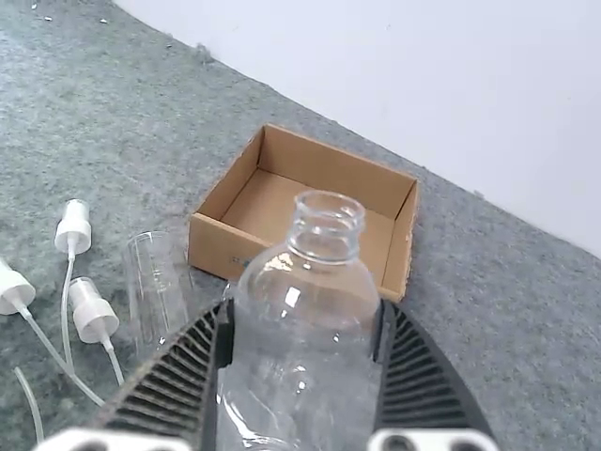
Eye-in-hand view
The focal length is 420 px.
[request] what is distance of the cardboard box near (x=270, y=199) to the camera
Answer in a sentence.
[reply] Relative to the camera, the cardboard box near (x=270, y=199) sits at a depth of 423mm.
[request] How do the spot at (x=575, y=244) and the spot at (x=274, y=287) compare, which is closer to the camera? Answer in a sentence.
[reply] Comparing the spot at (x=575, y=244) and the spot at (x=274, y=287), the smaller distance from the camera belongs to the spot at (x=274, y=287).
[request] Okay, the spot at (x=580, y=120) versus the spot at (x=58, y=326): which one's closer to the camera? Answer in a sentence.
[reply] Measured from the camera, the closer of the spot at (x=580, y=120) and the spot at (x=58, y=326) is the spot at (x=58, y=326).
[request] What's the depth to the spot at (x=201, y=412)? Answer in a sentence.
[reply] From the lens, the spot at (x=201, y=412) is about 85mm away.
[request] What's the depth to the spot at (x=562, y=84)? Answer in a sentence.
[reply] The image puts the spot at (x=562, y=84) at a depth of 423mm.
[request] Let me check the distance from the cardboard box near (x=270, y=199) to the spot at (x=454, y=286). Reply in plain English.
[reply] Straight-line distance, the cardboard box near (x=270, y=199) to the spot at (x=454, y=286): 195mm.
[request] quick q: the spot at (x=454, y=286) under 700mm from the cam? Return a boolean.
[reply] True
